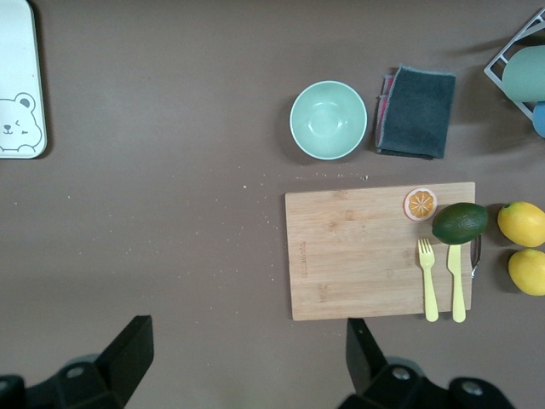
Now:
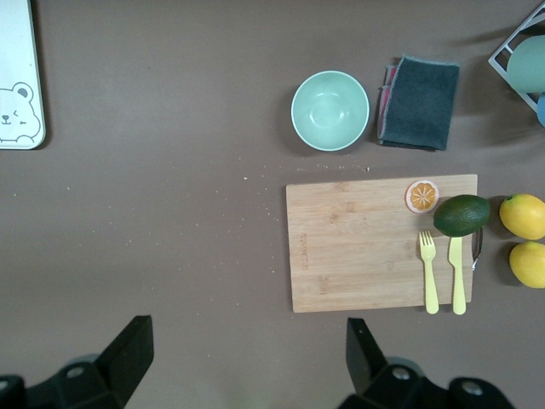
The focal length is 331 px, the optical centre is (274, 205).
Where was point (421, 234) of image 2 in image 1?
[420, 242]
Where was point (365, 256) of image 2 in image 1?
[364, 264]
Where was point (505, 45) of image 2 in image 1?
[500, 55]
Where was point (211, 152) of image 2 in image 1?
[211, 161]
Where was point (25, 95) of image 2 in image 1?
[27, 105]
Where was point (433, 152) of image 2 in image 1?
[430, 160]
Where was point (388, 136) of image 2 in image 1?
[386, 145]
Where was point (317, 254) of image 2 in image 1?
[316, 262]
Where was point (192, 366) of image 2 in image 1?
[191, 375]
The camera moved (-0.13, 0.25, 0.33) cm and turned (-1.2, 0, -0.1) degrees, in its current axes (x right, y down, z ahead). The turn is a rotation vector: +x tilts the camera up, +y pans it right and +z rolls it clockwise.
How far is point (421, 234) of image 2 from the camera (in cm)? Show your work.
Match in image 1: (420, 242)
Lens distortion: small
With the camera's turn undone = (420, 242) rotated by (1.2, 0, 0.1) degrees = (420, 235)
Shift in x = 420 - 421 = -1 px, too small to triangulate
Estimated depth ≈ 57.5 cm
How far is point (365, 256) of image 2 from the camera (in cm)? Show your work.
Match in image 1: (364, 264)
Lens distortion: small
With the camera's turn undone = (364, 264) rotated by (1.2, 0, 0.1) degrees = (364, 257)
Shift in x = 364 - 365 = -1 px, too small to triangulate
Estimated depth ≈ 58.7 cm
